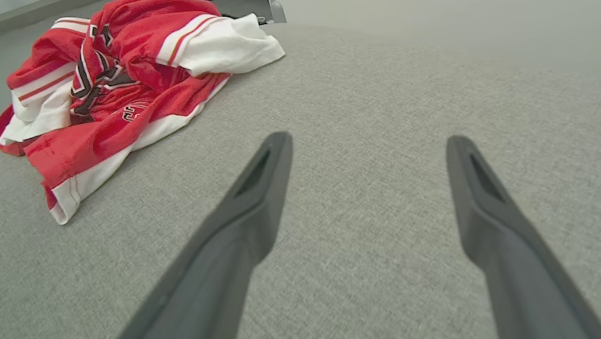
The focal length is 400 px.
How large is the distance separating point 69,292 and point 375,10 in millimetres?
738

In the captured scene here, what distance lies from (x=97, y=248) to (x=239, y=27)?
0.24 metres

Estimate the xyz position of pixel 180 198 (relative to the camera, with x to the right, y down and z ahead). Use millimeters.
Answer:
(-77, 18, 280)

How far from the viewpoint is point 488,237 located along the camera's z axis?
7.7 cm

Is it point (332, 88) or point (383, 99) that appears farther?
point (332, 88)

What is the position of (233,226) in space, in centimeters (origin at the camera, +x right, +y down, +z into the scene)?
(-1.2, 1.1, 8.1)

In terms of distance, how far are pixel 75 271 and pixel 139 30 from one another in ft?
0.72

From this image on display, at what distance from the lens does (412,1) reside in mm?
710

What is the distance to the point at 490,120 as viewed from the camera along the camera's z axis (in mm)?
263

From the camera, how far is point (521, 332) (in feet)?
0.21

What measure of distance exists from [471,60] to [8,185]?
0.43 metres

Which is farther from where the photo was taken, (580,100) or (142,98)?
(142,98)

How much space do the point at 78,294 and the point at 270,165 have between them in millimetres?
202

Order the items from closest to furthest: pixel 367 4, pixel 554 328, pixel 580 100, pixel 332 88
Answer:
pixel 554 328, pixel 580 100, pixel 332 88, pixel 367 4

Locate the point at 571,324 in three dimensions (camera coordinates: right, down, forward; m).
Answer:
(0.042, 0.025, 0.058)

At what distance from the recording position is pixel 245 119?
34.1cm

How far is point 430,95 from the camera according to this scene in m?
0.31

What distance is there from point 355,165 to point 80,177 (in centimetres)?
19.1

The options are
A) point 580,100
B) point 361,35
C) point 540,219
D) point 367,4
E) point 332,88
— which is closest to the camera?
point 540,219

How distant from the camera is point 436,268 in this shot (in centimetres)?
18.4

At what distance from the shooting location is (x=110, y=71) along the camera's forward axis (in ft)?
1.27

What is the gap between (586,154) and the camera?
214 mm
